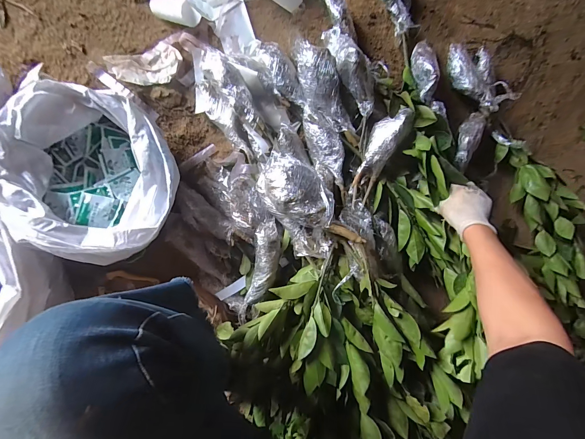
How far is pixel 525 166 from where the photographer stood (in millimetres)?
702

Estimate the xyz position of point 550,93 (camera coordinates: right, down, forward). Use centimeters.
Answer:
(64.8, -31.6, 76.4)

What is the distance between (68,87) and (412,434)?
2.954ft

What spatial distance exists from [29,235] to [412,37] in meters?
0.85

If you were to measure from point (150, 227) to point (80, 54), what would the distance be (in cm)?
43.1

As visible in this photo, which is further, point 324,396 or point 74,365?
point 324,396

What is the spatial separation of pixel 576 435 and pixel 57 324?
408 mm

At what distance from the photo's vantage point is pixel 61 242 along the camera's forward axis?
484mm

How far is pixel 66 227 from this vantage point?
0.49m

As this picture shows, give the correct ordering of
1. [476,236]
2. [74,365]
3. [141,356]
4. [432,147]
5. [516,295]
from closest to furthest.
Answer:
[74,365] < [141,356] < [516,295] < [476,236] < [432,147]

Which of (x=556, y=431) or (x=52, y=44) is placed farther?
(x=52, y=44)

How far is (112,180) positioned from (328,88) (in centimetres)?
45.8

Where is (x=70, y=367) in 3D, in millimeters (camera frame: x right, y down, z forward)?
(-161, 108, 221)

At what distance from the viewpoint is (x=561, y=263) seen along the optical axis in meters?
0.68

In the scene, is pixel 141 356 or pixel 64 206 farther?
pixel 64 206

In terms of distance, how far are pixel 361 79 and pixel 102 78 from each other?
1.760 ft

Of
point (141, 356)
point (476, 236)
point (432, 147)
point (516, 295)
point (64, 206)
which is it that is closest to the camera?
point (141, 356)

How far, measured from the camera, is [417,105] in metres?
0.62

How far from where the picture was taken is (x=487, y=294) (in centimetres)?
41.7

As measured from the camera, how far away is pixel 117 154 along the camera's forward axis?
58.6cm

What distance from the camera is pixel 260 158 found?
65.5 centimetres

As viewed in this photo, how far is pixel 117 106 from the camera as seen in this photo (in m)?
0.56

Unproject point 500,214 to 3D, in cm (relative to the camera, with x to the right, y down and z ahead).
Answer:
(53.3, -1.2, 77.9)
